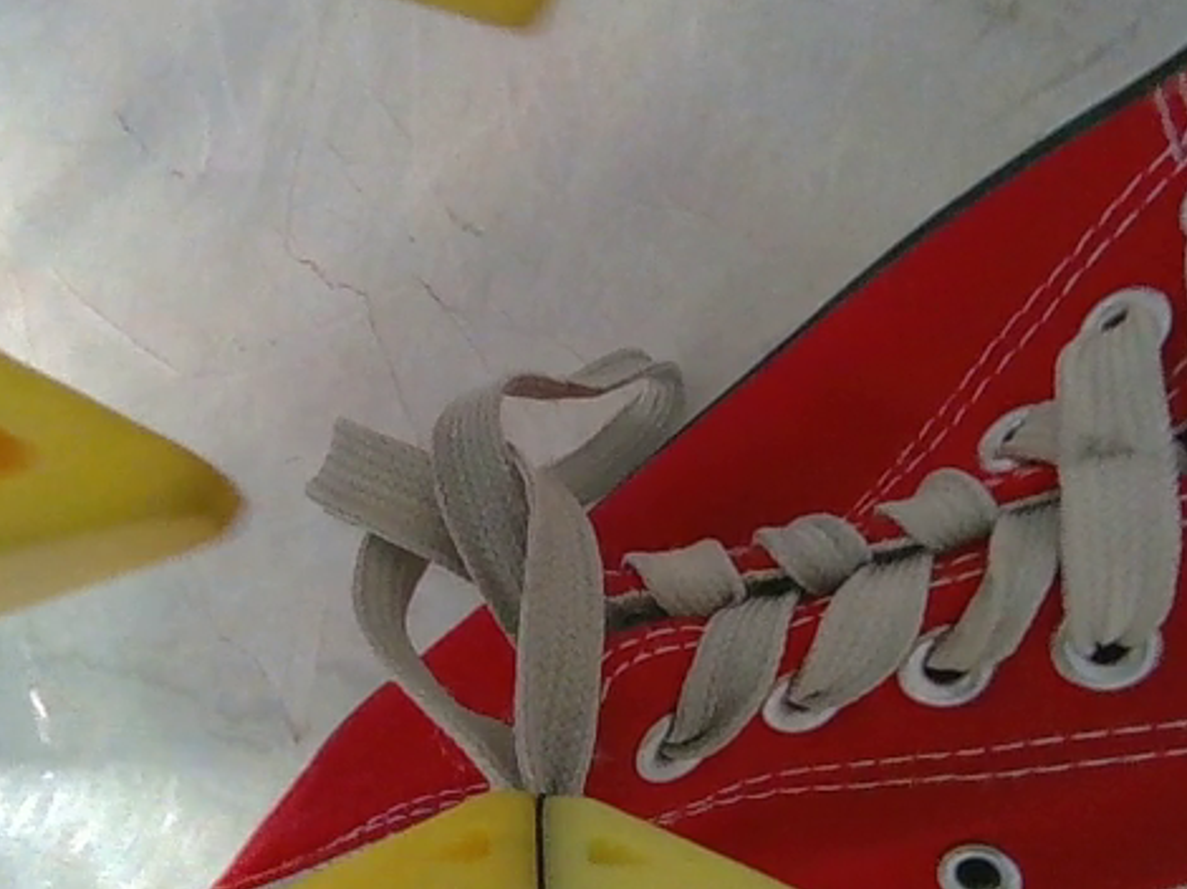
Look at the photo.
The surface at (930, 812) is 0.041 m above the tabletop.
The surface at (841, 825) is 0.044 m above the tabletop.
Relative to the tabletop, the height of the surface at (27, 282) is 0.000 m.
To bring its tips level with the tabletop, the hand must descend 0.079 m.
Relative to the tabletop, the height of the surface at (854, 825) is 0.043 m.
